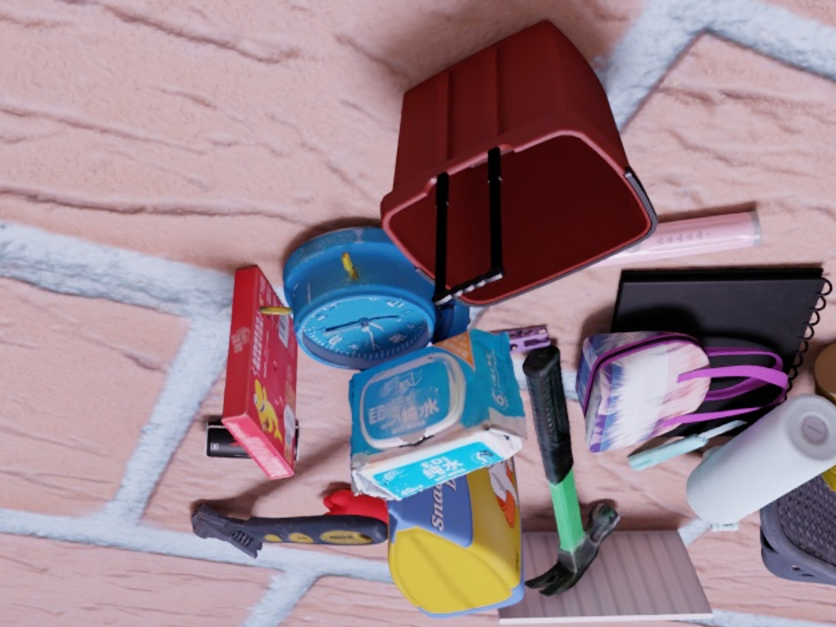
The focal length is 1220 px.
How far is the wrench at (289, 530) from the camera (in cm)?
113.4
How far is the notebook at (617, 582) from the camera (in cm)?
124.0
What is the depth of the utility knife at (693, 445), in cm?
112.4
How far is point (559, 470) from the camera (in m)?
1.100
